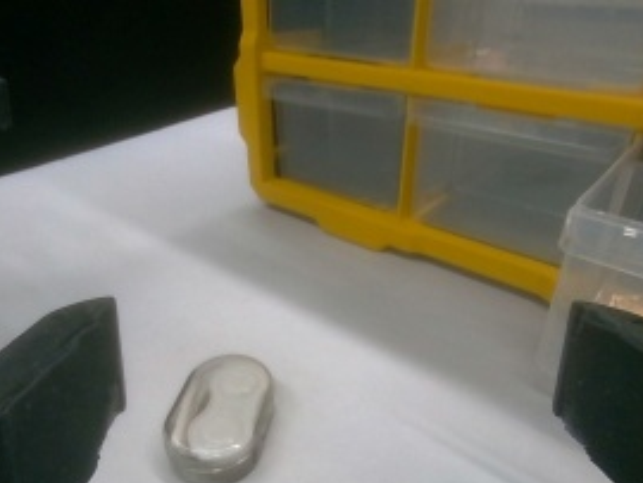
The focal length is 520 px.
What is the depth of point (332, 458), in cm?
22.1
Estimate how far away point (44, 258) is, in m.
0.369
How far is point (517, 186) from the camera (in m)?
0.293
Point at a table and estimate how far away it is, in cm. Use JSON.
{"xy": [448, 372], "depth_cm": 26.2}
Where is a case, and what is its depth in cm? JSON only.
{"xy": [220, 419], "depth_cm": 21.7}
